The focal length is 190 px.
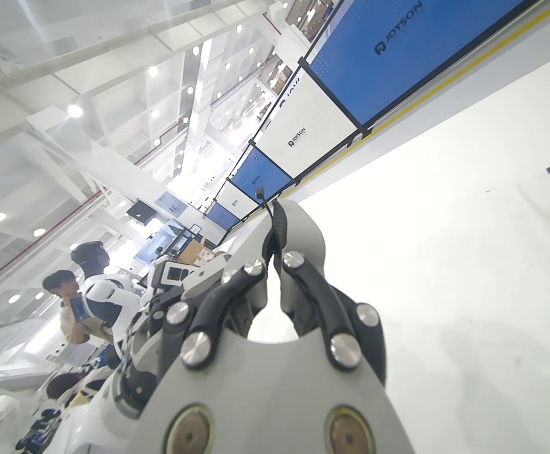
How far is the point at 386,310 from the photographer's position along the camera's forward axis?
0.241 meters

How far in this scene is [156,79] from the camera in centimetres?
358.8

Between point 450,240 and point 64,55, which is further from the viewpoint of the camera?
point 64,55

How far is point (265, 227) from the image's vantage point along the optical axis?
116mm

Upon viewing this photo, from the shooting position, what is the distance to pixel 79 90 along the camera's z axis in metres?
2.538

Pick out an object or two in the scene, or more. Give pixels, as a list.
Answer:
- black zip tie [262,198]

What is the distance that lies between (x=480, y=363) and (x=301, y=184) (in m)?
2.758

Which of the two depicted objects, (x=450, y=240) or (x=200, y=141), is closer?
(x=450, y=240)

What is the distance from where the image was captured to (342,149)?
7.398 feet

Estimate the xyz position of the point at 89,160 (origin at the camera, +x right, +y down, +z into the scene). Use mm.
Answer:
(-3132, -828, 3017)

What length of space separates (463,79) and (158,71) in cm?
454.3

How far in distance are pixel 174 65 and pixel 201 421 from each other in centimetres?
518.4

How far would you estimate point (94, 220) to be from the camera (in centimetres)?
410.7

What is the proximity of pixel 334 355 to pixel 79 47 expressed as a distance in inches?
173.17

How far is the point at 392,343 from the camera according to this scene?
0.703 feet

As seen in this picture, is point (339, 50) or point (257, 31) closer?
point (339, 50)

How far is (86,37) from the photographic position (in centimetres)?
253.8

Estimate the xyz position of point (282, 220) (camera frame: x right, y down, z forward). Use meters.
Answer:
(-0.003, 0.004, 0.110)
